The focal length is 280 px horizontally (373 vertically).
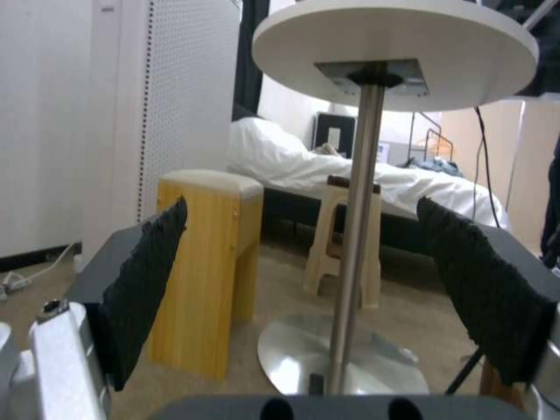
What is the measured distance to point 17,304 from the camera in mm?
919

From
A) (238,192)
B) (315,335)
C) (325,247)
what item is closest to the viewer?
(238,192)

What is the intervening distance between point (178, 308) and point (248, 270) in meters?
0.307

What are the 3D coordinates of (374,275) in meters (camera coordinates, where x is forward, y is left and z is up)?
(1.334, -0.447, -0.232)

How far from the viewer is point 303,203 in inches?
77.99

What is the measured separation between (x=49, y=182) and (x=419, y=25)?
144.7 cm

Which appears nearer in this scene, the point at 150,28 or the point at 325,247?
the point at 150,28

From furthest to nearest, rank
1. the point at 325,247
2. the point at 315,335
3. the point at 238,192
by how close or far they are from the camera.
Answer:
the point at 325,247
the point at 315,335
the point at 238,192

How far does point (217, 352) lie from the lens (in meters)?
0.752

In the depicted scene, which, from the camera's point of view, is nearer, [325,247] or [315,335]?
[315,335]

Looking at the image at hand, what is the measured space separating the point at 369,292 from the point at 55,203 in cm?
147.0

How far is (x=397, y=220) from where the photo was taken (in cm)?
176.8

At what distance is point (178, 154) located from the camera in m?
1.069

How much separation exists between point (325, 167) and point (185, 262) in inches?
49.71

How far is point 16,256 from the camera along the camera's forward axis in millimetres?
1146

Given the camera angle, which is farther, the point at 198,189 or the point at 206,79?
the point at 206,79

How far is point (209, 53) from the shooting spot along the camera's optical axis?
3.696ft

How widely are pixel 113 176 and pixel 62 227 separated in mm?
562

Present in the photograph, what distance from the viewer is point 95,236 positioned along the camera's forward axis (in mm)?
1021

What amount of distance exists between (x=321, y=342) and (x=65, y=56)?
137.2 centimetres

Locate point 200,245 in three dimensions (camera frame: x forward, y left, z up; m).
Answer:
(0.744, 0.210, -0.070)

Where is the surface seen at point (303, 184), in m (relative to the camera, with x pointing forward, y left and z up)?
(1.891, -0.158, 0.132)

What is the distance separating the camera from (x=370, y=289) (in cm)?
133.8
